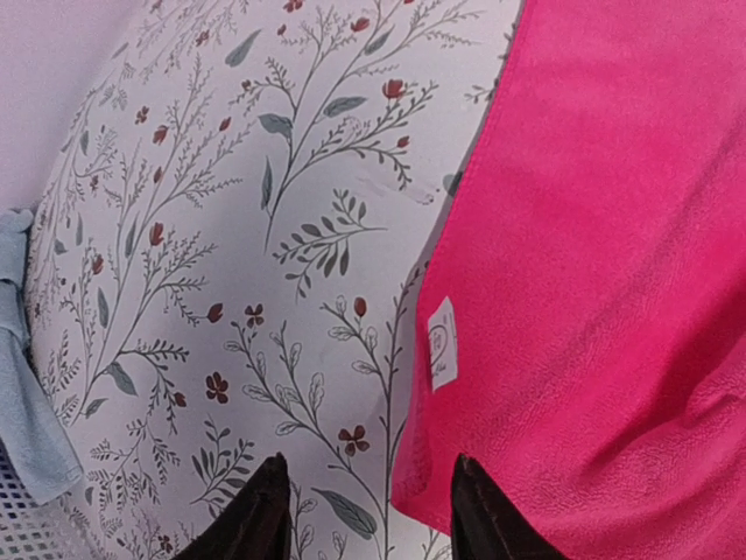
The gripper's remaining advance to be level with the white tag is 6.5cm.
To bring the jaws onto the white tag vertically in the wrist view, the gripper should travel 0.4cm up.
In the photo, the white tag is found to the right of the gripper.
